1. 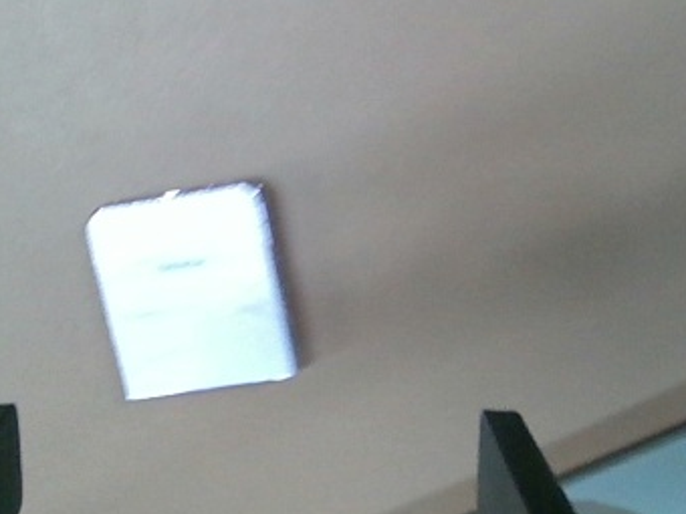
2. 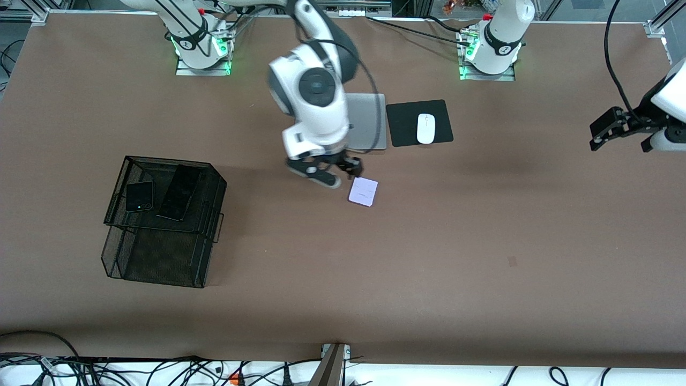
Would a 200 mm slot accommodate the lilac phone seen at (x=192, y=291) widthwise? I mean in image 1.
yes
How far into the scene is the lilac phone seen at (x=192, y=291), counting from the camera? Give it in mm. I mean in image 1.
334 mm
